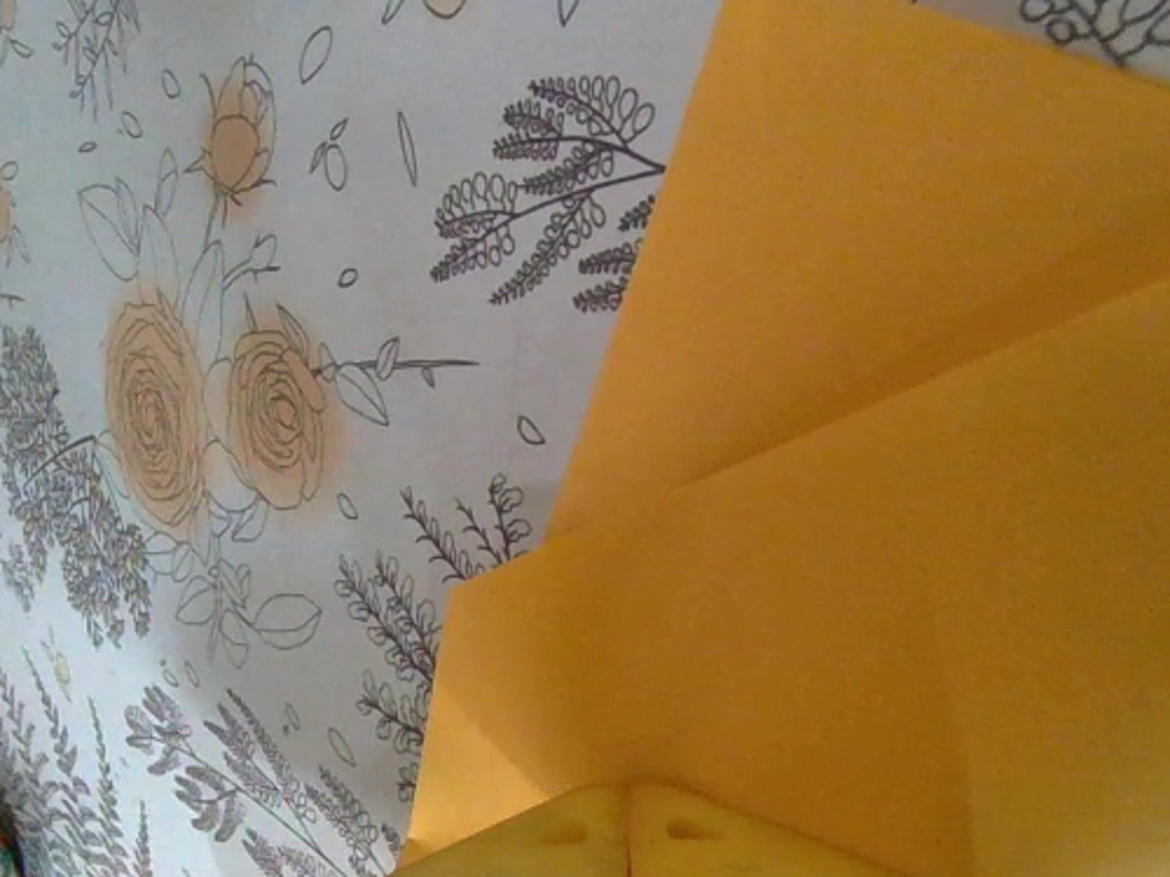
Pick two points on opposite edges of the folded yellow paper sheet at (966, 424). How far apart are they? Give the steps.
Real size ~ 6.0 cm
Opposite edges: (881, 867), (1039, 47)
Size in the image = sqrt((1039 - 881)**2 + (867 - 47)**2) = 835 px
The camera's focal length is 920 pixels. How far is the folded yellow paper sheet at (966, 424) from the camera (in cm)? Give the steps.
Depth = focal length * real size / size in the image = 920 * 6.0 / 835 = 6.6 cm
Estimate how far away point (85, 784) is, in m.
0.214
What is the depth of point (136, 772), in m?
0.190
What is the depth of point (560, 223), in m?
0.090
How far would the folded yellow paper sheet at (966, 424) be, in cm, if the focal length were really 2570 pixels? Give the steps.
Depth = focal length * real size / size in the image = 2570 * 6.0 / 835 = 18.5 cm
